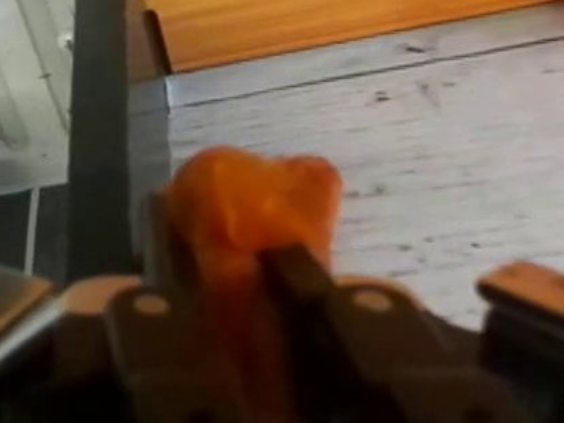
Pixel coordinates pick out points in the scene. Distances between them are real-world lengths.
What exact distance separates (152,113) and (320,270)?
0.101 meters

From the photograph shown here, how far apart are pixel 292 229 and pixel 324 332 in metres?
0.028

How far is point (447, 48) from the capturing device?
259 millimetres

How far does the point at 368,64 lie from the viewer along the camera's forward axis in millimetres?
259

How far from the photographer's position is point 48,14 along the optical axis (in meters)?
0.248

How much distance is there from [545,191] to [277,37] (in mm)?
75

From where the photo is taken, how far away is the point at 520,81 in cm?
25.1

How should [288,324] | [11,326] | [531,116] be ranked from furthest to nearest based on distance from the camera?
[531,116] → [288,324] → [11,326]

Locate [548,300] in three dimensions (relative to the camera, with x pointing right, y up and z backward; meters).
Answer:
(0.031, -0.010, -0.130)

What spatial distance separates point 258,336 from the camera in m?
0.142

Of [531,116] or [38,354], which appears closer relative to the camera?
[38,354]

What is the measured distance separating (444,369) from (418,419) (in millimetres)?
12

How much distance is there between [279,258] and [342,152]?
102 millimetres

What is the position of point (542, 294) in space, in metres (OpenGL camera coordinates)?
(0.030, -0.010, -0.132)

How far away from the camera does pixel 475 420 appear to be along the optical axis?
0.102 metres

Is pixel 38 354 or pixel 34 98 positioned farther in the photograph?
pixel 34 98

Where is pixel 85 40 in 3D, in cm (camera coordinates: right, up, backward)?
(-4.3, 3.8, -21.9)

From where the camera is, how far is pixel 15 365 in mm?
112

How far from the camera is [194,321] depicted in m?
0.119

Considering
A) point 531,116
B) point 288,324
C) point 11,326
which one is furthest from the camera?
point 531,116

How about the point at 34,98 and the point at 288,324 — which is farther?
the point at 34,98

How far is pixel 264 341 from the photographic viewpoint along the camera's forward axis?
0.141 m

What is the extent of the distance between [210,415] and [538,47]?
0.182m
